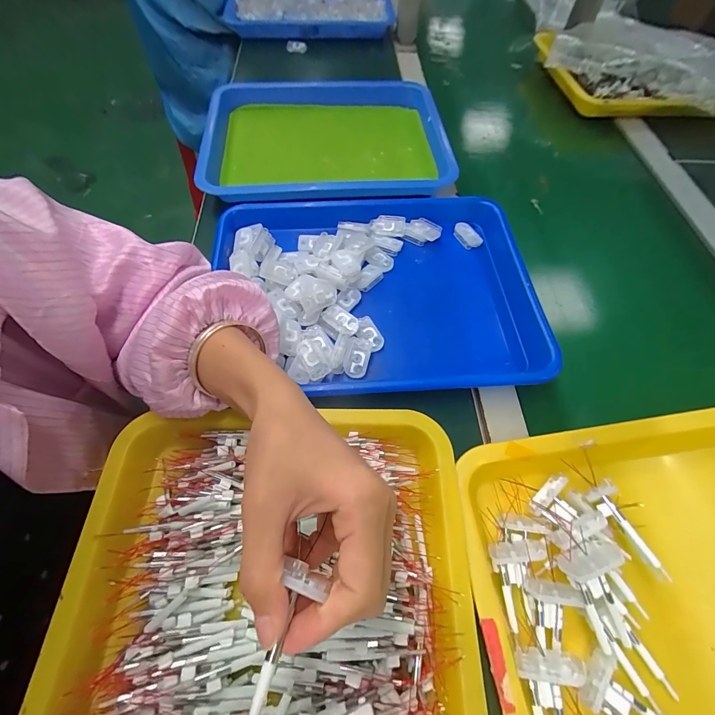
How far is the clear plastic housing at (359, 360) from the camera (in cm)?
33.2
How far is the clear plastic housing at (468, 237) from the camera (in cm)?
42.4
